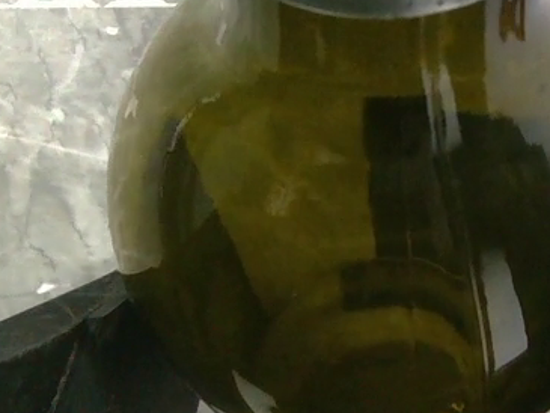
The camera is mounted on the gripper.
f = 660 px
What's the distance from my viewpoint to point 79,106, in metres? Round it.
0.22

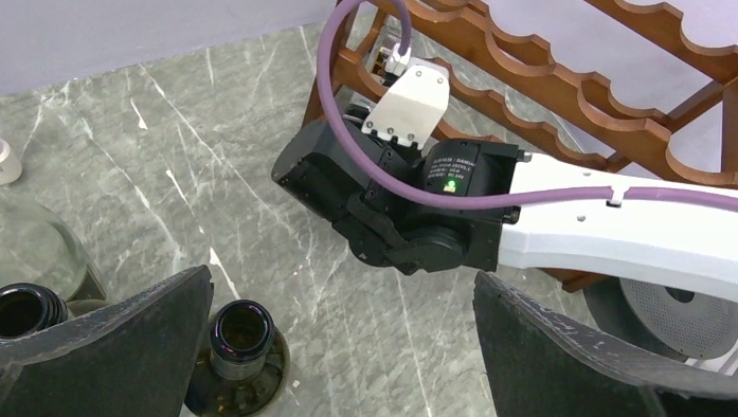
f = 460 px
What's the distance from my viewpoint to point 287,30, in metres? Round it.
0.70

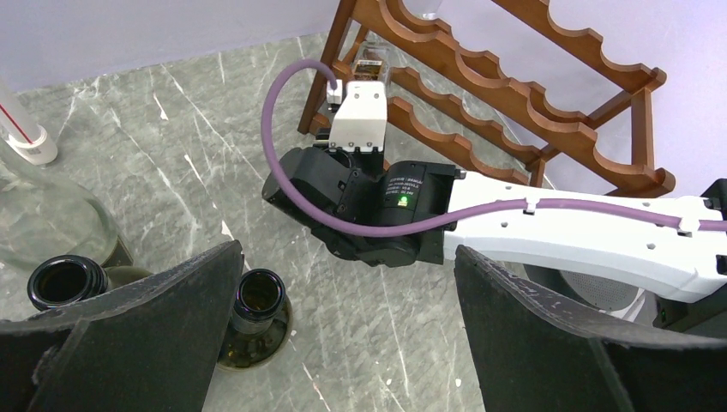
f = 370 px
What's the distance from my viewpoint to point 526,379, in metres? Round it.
0.09

